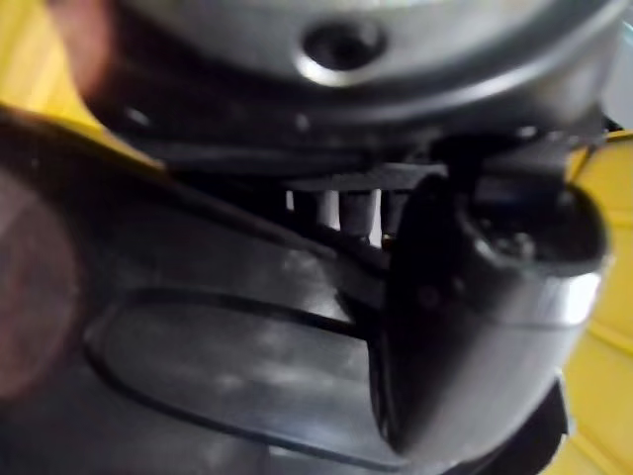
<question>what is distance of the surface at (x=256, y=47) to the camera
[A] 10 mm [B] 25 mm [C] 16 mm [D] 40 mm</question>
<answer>D</answer>
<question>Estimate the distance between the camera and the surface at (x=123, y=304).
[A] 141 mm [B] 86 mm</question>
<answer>B</answer>
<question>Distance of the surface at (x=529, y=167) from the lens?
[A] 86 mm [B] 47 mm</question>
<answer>B</answer>
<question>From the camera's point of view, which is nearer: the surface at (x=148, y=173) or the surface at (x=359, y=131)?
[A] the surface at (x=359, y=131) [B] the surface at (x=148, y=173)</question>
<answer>A</answer>
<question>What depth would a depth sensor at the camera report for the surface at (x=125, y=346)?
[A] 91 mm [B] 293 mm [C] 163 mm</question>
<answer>A</answer>
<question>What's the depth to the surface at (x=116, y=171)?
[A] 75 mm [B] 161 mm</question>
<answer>A</answer>
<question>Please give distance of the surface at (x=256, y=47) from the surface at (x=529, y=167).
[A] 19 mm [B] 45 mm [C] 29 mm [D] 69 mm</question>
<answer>B</answer>
